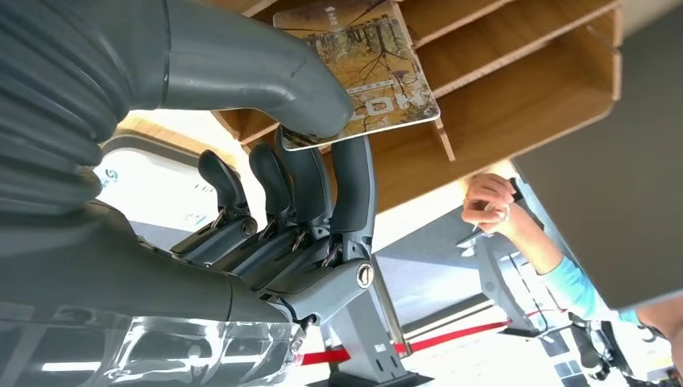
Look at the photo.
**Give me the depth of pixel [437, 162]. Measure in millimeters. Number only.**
238

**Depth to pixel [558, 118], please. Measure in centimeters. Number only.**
21.3

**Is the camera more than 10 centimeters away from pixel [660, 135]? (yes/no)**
Yes

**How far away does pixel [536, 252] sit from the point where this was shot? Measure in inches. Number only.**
30.4

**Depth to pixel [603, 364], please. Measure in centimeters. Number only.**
175.3

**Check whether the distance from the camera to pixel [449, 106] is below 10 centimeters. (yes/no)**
No

